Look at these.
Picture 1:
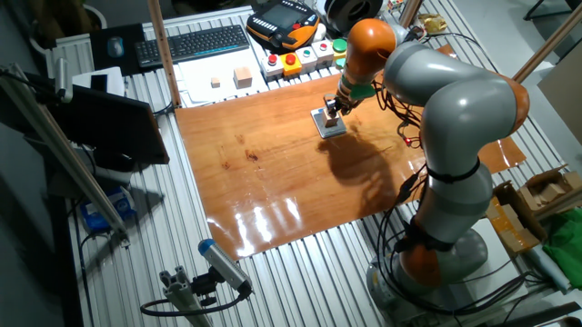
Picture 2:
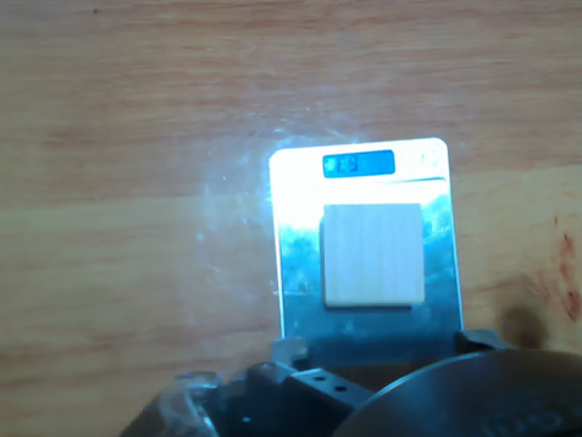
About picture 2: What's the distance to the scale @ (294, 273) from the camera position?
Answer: I'd estimate 32.4 centimeters.
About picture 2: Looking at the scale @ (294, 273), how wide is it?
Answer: It's about 10.4 centimeters across.
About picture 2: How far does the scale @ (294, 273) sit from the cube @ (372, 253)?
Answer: ~6.7 centimeters
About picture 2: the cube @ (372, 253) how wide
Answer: Somewhere near 4.9 centimeters.
